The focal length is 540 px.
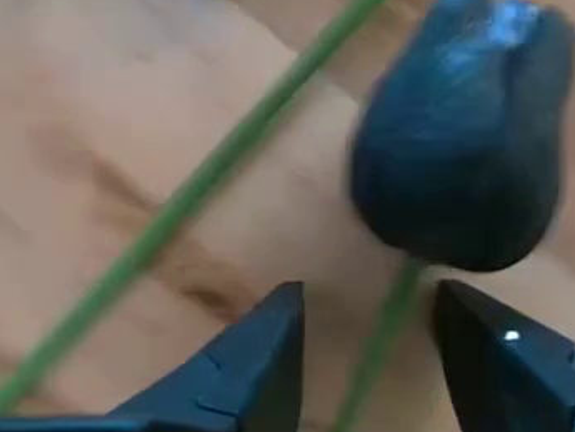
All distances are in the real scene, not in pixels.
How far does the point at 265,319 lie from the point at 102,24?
0.08 m

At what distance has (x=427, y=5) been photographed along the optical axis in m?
0.11

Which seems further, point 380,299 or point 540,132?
point 380,299

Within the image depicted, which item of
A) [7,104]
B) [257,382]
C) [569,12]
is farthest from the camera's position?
[7,104]

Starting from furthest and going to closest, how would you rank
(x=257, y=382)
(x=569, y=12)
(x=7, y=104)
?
(x=7, y=104), (x=569, y=12), (x=257, y=382)

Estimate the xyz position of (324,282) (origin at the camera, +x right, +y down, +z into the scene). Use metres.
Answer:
(0.008, 0.014, 0.112)

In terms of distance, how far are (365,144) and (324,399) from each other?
57mm

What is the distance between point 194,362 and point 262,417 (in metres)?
0.01

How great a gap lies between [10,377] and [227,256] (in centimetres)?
5.7

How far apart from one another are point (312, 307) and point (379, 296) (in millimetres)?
14

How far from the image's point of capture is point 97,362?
0.12 m

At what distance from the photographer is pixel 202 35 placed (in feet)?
0.38

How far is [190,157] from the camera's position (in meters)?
0.12

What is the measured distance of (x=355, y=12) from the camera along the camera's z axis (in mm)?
109

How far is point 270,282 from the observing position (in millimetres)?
114

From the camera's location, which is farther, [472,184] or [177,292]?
[177,292]

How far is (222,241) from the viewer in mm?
116

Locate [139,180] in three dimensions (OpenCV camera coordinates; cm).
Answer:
(-3.2, -0.8, 11.9)

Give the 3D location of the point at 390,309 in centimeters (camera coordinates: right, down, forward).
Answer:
(2.1, 1.9, 10.9)

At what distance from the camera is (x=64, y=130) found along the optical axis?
0.402 feet

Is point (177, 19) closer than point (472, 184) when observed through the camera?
No

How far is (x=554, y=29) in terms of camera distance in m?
0.08

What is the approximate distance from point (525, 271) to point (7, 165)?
4.48 inches
